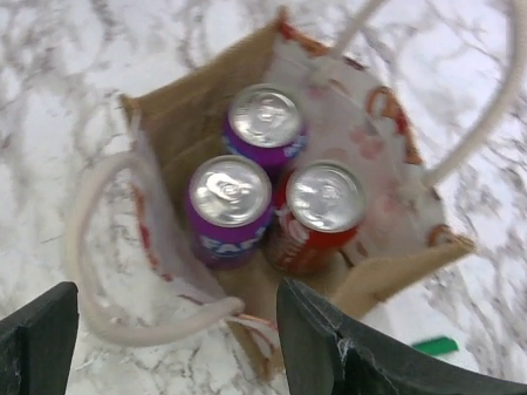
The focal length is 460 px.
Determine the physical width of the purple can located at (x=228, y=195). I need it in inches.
2.3 inches
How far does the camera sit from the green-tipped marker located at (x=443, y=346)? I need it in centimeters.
38.9 centimeters
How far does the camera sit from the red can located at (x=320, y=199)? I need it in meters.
0.318 meters
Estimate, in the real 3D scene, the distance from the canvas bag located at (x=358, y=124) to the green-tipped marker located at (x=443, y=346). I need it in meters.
0.203 meters
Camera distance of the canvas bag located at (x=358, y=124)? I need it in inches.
13.5 inches
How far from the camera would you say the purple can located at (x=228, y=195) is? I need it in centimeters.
32.1 centimeters
